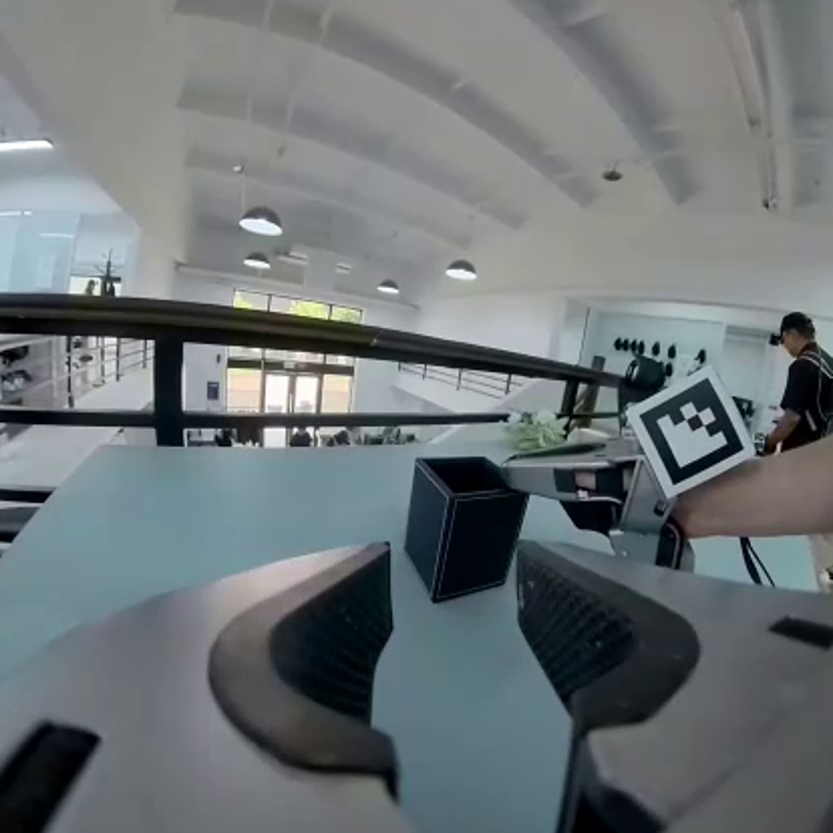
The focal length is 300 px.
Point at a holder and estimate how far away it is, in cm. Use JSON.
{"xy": [465, 528], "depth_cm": 26.1}
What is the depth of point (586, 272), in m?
5.032
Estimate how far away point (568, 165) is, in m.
3.593
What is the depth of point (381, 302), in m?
7.193
